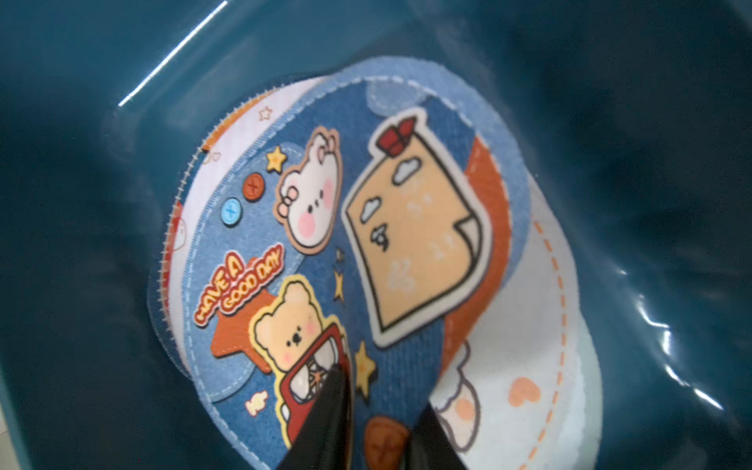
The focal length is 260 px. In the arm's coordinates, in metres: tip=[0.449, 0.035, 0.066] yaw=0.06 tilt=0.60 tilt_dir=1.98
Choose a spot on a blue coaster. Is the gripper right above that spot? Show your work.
Blue coaster: pixel (326, 252)
Where the gripper would land: (373, 383)
Error right in the image: about -0.021 m
Error up in the image: about 0.044 m
Image right, in the arm's axes = (cos(yaw), sin(yaw)) = (cos(0.06), sin(0.06)) = (0.998, 0.060)
Image up, in the arm's axes = (-sin(yaw), cos(yaw)) = (-0.060, 0.998)
Move = error right * image right + error up * image up = -0.021 * (0.998, 0.060) + 0.044 * (-0.060, 0.998) = (-0.024, 0.043) m
New position = tip + move = (0.449, 0.035) + (-0.024, 0.043) = (0.425, 0.078) m
Length of the move = sqrt((-0.024)^2 + 0.043^2) = 0.049 m
Lined up (within 0.02 m)? 0.049 >= 0.02, so no
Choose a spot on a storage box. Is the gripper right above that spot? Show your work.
Storage box: pixel (82, 203)
Where the gripper would land: (373, 383)
Error right in the image: about -0.168 m
Error up in the image: about 0.069 m
Image right, in the arm's axes = (cos(yaw), sin(yaw)) = (cos(0.06), sin(0.06)) = (0.998, 0.060)
Image up, in the arm's axes = (-sin(yaw), cos(yaw)) = (-0.060, 0.998)
Move = error right * image right + error up * image up = -0.168 * (0.998, 0.060) + 0.069 * (-0.060, 0.998) = (-0.172, 0.059) m
New position = tip + move = (0.449, 0.035) + (-0.172, 0.059) = (0.277, 0.094) m
Length of the move = sqrt((-0.172)^2 + 0.059^2) = 0.182 m
Lined up (within 0.02 m)? 0.182 >= 0.02, so no
